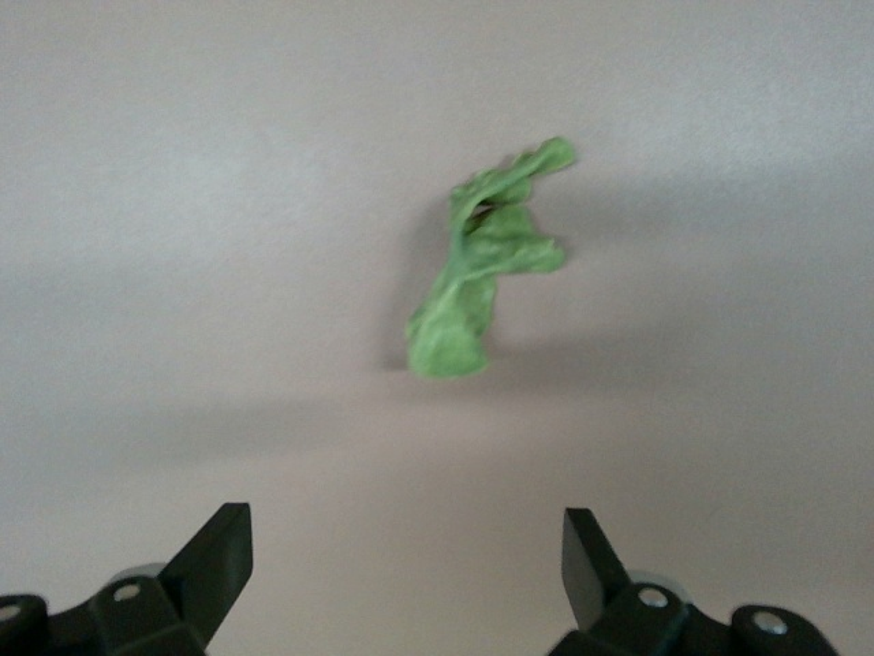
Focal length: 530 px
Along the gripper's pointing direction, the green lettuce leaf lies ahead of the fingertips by 114 millimeters.
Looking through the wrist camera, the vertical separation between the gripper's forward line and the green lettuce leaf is 100 millimeters up.
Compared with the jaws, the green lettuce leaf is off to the right.
